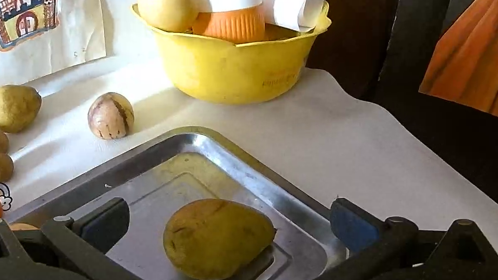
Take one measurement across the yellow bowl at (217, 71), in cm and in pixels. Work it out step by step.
Actual size ≈ 15.4 cm
Opposite edges: (164, 67), (310, 49)
Size in the image = √((310 − 164)² + (67 − 49)²) = 147 px
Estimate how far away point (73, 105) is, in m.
0.34
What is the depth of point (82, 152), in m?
0.28
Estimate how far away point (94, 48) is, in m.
0.37
